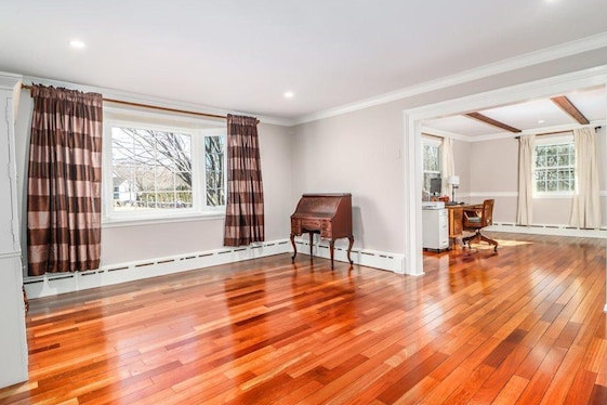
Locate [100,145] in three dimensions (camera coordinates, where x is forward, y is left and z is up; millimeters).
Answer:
(3701, 2365, 659)

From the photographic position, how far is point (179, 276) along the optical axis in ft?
13.8

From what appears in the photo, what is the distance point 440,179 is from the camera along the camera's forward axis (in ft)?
24.0

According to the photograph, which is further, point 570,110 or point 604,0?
point 570,110

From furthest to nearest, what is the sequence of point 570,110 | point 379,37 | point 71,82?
point 570,110, point 71,82, point 379,37

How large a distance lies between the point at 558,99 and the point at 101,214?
6.37 meters

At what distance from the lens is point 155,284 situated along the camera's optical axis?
3872 millimetres

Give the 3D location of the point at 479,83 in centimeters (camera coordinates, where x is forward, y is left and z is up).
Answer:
(352, -184, 124)

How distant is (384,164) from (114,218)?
3.54 metres

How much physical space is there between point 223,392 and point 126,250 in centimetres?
289

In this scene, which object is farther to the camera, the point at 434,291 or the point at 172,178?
the point at 172,178

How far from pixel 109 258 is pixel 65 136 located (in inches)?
57.9

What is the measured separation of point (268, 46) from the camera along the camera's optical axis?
2.77m

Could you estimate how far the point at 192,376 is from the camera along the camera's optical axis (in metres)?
1.93

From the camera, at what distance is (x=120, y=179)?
407 centimetres

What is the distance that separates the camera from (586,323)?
266 centimetres

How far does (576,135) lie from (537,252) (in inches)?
128

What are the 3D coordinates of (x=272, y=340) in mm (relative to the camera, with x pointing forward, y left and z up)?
(2391, 234, -1012)

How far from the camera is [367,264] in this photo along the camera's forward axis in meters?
4.73

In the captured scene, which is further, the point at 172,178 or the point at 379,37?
the point at 172,178

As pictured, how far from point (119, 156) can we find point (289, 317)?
2985 millimetres

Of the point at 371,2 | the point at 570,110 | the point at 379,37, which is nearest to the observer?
the point at 371,2

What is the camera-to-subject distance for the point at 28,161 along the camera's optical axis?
3.27 metres
